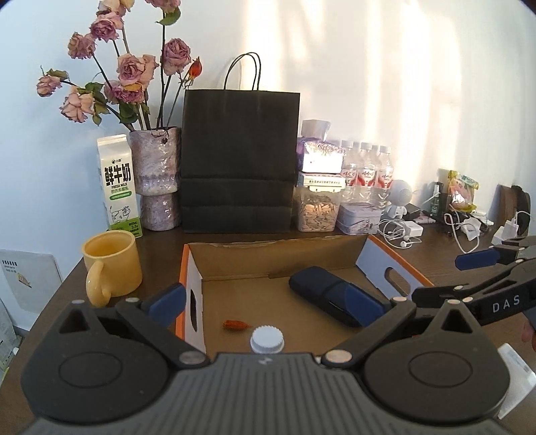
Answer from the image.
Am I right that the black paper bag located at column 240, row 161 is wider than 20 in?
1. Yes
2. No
2.
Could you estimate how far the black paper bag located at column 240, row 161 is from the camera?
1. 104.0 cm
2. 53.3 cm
2.
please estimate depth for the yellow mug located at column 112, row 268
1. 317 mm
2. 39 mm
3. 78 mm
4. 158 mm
1.
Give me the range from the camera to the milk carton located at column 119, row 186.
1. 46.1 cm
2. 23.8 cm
1.
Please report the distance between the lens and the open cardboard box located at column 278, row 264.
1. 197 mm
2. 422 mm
2.
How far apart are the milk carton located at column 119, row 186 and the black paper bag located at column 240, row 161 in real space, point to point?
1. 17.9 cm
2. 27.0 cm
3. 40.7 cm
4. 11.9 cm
2.
